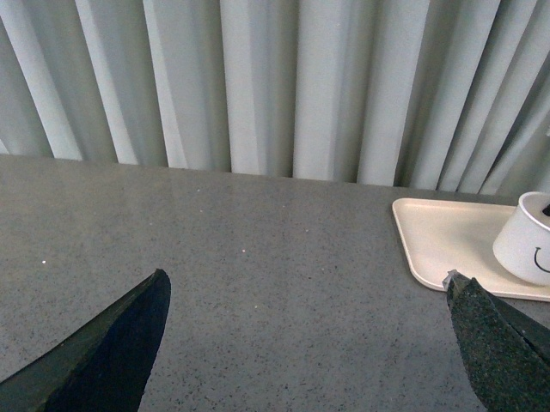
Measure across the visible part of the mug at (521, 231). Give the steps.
Physical size ≈ 10.3 cm
Edges: (521, 196), (521, 278)
Size in pixels = 278 - 196 = 82 px
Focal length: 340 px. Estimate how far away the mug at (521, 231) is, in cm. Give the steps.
Depth = focal length · physical size / size in pixels = 340 · 10.3 / 82 = 42.7 cm
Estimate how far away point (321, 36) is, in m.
0.531
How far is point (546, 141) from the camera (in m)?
0.595
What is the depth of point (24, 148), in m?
0.760
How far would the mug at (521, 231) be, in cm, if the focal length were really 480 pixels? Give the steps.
Depth = focal length · physical size / size in pixels = 480 · 10.3 / 82 = 60.3 cm
